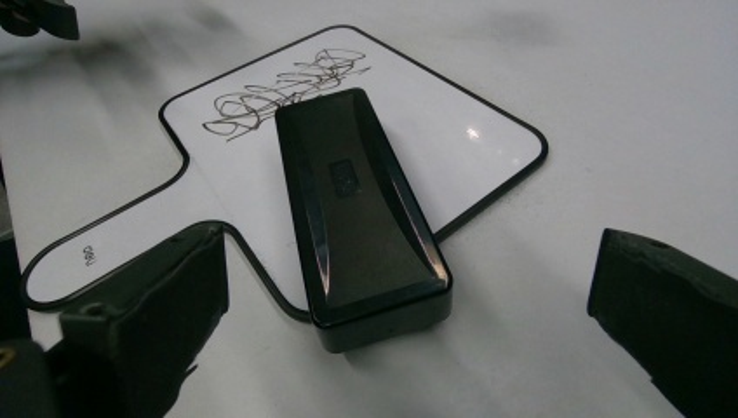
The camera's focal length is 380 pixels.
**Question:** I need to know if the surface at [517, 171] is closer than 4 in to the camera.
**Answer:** no

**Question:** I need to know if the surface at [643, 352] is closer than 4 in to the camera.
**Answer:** yes

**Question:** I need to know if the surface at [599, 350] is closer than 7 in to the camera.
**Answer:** yes

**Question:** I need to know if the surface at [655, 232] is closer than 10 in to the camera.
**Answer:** yes

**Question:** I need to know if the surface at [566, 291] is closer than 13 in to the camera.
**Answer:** yes

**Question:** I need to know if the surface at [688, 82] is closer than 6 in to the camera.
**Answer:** no

